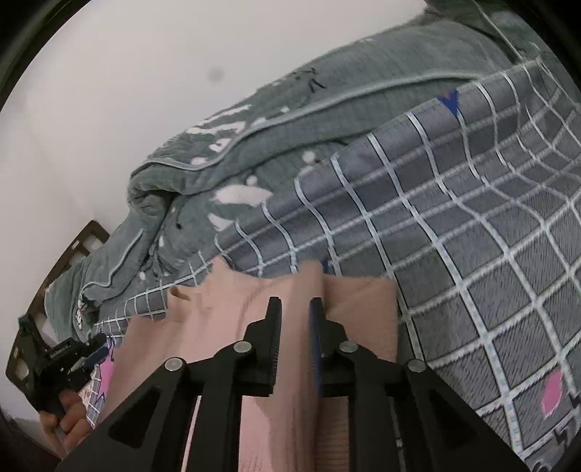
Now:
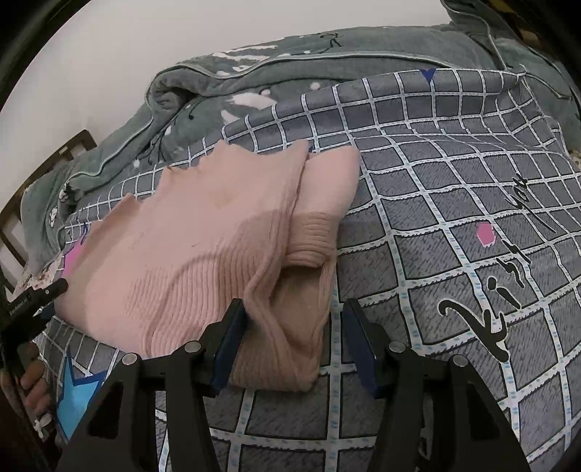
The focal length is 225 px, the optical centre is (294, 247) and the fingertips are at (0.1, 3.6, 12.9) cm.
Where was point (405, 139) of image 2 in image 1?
[448, 224]
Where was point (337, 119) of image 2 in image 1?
[350, 203]
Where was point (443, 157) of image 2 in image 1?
[504, 253]
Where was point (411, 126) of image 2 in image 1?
[445, 185]
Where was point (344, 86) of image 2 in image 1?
[347, 156]
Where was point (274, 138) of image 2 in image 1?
[278, 243]
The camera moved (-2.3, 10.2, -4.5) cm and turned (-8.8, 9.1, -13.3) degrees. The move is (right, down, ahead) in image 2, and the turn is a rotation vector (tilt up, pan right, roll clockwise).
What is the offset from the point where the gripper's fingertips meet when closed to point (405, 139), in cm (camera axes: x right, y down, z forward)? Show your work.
Match in image 1: (448, 224)
Lens distortion: too large to triangulate
Depth ~ 20.5 cm
Right of the camera ~ 12.2 cm
Down from the camera ~ -12.0 cm
Offset = (right, down, depth) - fingertips = (12.2, -12.0, 20.5) - (0.1, 3.6, 12.9) = (12.1, -15.6, 7.6) cm
If I closed now, would that point be between the fingertips? no
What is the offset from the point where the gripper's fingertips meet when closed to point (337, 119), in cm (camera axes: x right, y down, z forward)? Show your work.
Match in image 1: (350, 203)
Lens distortion: too large to triangulate
Depth ~ 25.1 cm
Right of the camera ~ 5.5 cm
Down from the camera ~ -16.5 cm
Offset = (right, down, depth) - fingertips = (5.5, -16.5, 25.1) - (0.1, 3.6, 12.9) = (5.4, -20.1, 12.2) cm
If I closed now, would that point be between the fingertips? no
